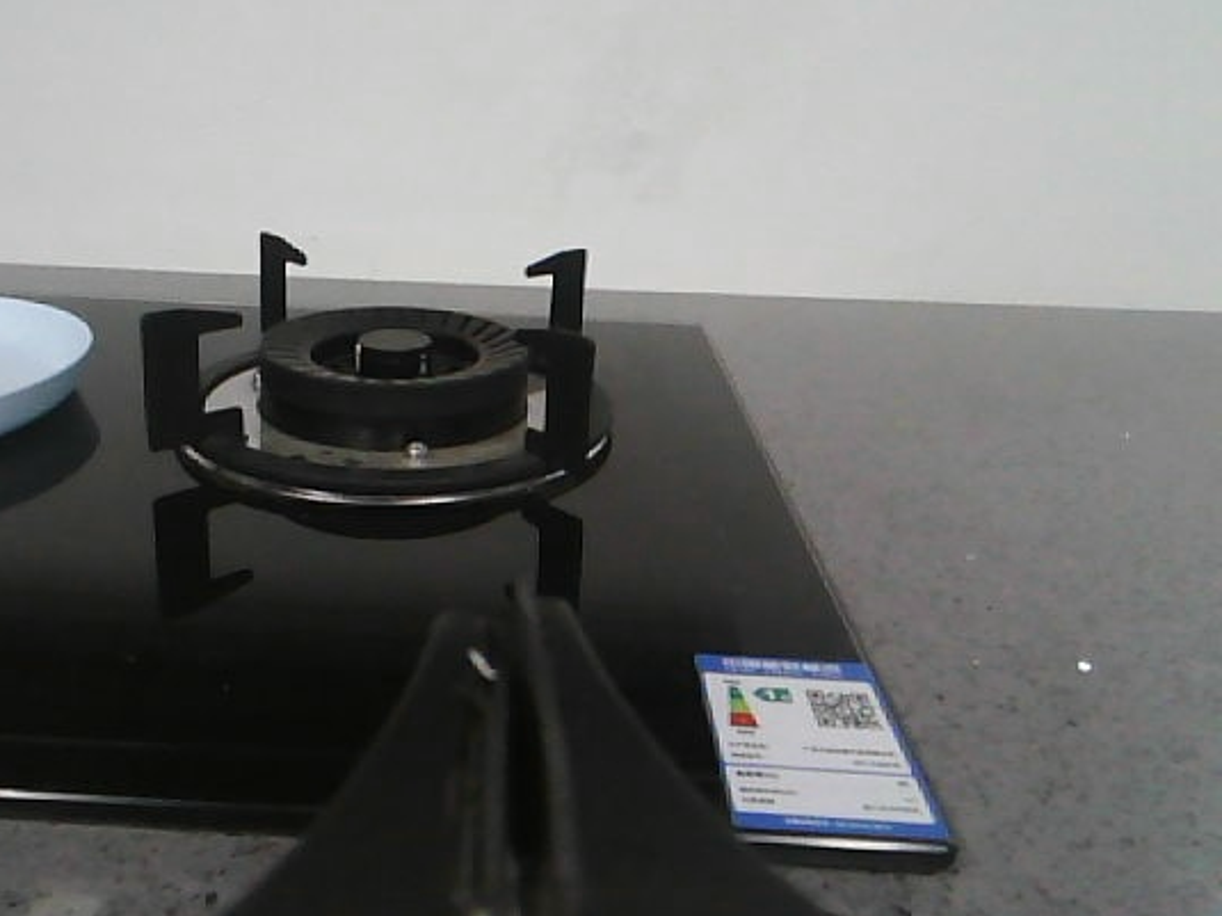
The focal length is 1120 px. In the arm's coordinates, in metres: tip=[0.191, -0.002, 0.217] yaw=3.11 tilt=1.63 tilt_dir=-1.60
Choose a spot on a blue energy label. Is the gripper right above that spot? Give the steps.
Blue energy label: pixel (818, 745)
Going straight down, the gripper lands: below the image
Error right in the image ≈ 0.074 m
Error up in the image ≈ 0.129 m
Image right, in the arm's axes = (cos(yaw), sin(yaw)) = (cos(3.11), sin(3.11)) = (-1.000, 0.032)
Image up, in the arm's axes = (-sin(yaw), cos(yaw)) = (-0.032, -1.000)
Move = error right × image right + error up × image up = 0.074 × (-1.000, 0.032) + 0.129 × (-0.032, -1.000) = (-0.078, -0.127) m
New position = tip + move = (0.191, -0.002) + (-0.078, -0.127) = (0.113, -0.129) m
Length of the move = √((-0.078)² + (-0.127)²) = 0.149 m
Lined up (within 0.02 m)? 0.149 ≥ 0.02, so no
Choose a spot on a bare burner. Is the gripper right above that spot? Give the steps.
Bare burner: pixel (389, 394)
Going straight down, the gripper lands: below the image
Error right in the image ≈ -0.041 m
Error up in the image ≈ 0.287 m
Image right, in the arm's axes = (cos(yaw), sin(yaw)) = (cos(3.11), sin(3.11)) = (-1.000, 0.032)
Image up, in the arm's axes = (-sin(yaw), cos(yaw)) = (-0.032, -1.000)
Move = error right × image right + error up × image up = -0.041 × (-1.000, 0.032) + 0.287 × (-0.032, -1.000) = (0.032, -0.288) m
New position = tip + move = (0.191, -0.002) + (0.032, -0.288) = (0.223, -0.290) m
Length of the move = √(0.032² + (-0.288)²) = 0.290 m
Lined up (within 0.02 m)? 0.290 ≥ 0.02, so no
